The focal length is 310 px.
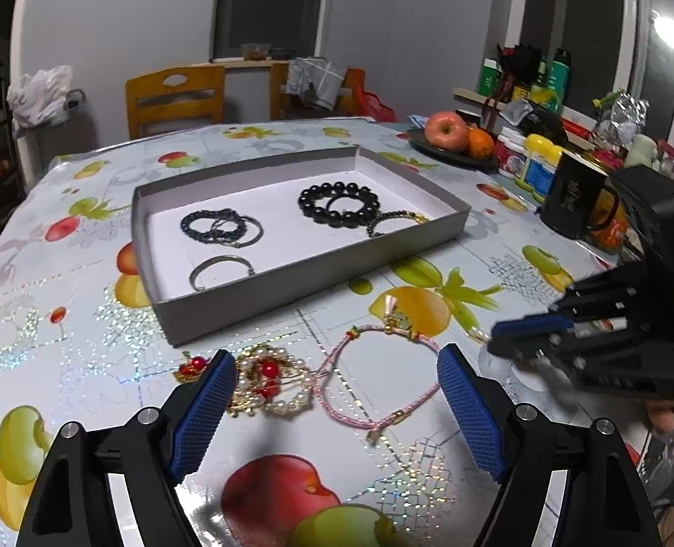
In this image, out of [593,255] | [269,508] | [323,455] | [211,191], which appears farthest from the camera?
[593,255]

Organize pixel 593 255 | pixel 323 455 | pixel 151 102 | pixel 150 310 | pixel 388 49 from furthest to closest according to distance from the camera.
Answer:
pixel 388 49 > pixel 151 102 > pixel 593 255 > pixel 150 310 > pixel 323 455

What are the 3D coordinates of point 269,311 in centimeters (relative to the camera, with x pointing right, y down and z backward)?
(-4.5, 2.6, -20.3)

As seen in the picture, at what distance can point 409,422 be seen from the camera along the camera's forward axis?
0.491 ft

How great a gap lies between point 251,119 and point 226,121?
118mm

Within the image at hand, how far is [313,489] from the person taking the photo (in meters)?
0.12

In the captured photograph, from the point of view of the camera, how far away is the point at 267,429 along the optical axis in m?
0.14

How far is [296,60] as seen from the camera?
3.483 ft

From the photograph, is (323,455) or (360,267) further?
(360,267)

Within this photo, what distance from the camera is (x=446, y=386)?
10.8 centimetres

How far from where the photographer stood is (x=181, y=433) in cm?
6.8

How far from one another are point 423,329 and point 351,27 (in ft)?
5.14

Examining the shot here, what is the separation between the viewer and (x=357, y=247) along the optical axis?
21.3 centimetres

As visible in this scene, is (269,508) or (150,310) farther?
(150,310)

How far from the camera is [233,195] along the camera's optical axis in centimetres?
32.5

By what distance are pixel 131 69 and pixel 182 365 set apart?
1.36m

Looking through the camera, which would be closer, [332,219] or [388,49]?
[332,219]

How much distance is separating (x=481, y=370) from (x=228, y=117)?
141.2 centimetres

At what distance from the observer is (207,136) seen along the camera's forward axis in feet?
1.73

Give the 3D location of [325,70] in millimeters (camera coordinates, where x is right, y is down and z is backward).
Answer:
(-50, -867, -1108)

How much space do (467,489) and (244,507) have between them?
11.0cm

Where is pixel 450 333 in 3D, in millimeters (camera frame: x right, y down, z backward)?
(80, 43, -204)

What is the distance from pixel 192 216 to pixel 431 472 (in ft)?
0.95
